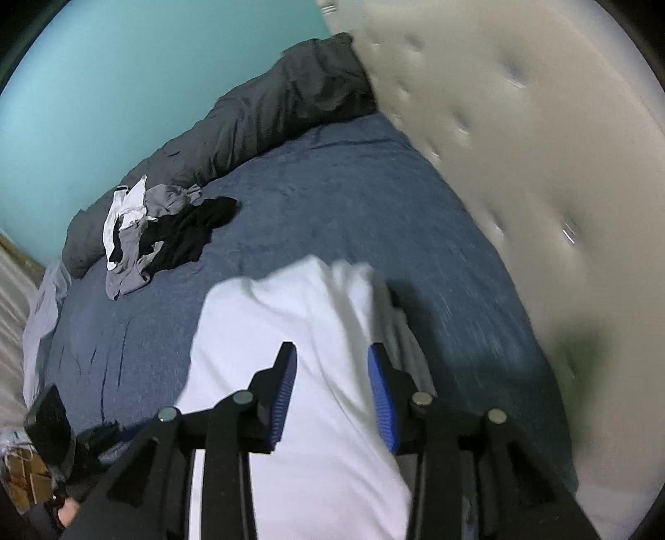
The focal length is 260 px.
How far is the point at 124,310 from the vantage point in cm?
60.4

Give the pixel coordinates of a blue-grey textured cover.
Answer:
(353, 199)

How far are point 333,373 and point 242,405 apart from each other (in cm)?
9.9

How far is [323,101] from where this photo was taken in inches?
22.04

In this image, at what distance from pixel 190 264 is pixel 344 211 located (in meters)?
0.411

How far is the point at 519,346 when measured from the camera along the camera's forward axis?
222mm

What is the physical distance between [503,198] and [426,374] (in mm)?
212

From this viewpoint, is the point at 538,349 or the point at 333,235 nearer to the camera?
the point at 538,349

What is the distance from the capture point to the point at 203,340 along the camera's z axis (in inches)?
10.34

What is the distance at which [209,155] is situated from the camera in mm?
687

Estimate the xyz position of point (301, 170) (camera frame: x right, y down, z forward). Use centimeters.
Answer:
(-7.7, -28.6, 59.0)

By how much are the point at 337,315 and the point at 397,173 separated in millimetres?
359

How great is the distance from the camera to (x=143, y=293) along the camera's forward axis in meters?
0.604

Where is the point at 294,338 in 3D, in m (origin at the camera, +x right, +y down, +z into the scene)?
(-0.030, 0.042, 0.195)

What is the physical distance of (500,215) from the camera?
0.253 meters

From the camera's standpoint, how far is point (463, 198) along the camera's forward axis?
34.4 cm

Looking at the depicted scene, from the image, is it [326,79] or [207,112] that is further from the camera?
[207,112]

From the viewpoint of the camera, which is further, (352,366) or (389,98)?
(389,98)
